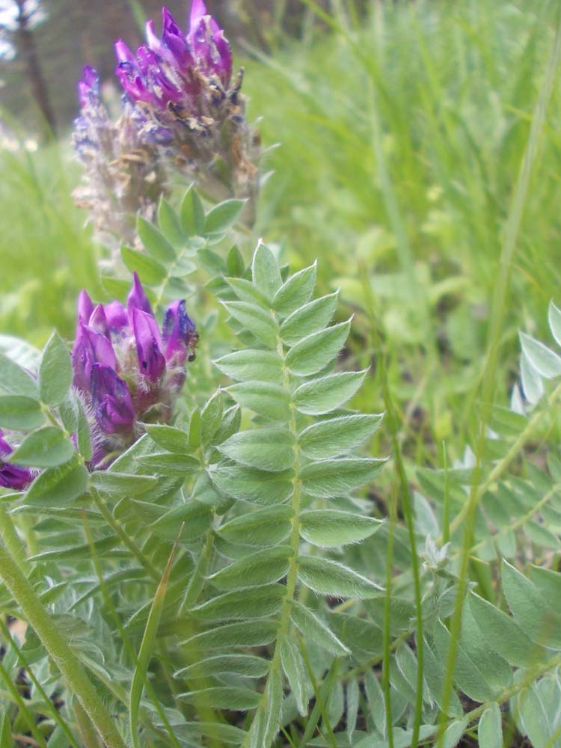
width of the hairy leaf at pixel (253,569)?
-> 0.006 m
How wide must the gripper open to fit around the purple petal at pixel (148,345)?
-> 0.005 m
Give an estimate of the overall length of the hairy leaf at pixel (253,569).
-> 0.017 m
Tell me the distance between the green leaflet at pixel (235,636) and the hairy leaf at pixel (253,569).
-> 0.015 m
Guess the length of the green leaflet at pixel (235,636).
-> 0.019 m
